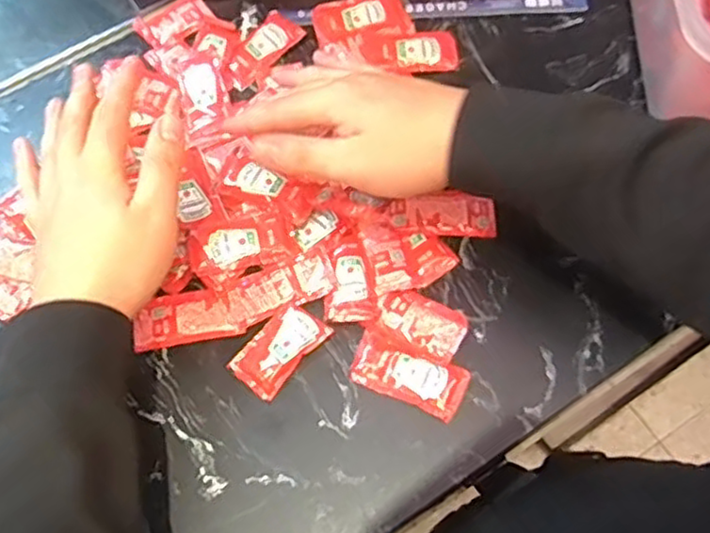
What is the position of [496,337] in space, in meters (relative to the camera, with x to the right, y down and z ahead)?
(0.096, 0.048, 0.468)

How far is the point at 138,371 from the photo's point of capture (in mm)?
469

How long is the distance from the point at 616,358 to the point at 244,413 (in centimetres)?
24.8

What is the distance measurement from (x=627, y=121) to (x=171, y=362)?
0.323 m

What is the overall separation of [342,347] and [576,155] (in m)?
0.197

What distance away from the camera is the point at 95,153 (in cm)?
42.9

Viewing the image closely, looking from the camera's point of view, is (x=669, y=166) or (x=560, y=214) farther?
(x=560, y=214)

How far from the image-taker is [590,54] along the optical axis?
1.840 feet

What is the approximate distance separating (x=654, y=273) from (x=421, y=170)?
0.142 metres

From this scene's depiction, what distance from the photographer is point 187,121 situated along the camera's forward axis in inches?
21.33

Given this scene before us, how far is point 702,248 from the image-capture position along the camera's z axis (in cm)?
35.5

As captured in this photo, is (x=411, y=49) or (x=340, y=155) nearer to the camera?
(x=340, y=155)

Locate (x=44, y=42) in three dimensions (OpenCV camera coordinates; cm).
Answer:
(-26.1, -18.8, 58.5)

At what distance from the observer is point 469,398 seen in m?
0.453

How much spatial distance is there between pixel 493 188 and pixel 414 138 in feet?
0.199

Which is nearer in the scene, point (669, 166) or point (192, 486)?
point (669, 166)

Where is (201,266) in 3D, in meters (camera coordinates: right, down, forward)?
(-0.108, 0.000, 0.488)

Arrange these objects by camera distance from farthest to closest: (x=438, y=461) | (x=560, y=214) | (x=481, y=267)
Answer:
(x=481, y=267)
(x=438, y=461)
(x=560, y=214)

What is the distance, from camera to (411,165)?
40.7 cm

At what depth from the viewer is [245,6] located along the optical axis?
594 millimetres

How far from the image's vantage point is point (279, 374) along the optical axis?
0.460 metres

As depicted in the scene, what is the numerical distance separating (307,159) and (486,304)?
0.162 metres

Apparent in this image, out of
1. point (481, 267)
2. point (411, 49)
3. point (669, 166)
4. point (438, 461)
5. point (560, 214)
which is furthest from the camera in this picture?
point (411, 49)
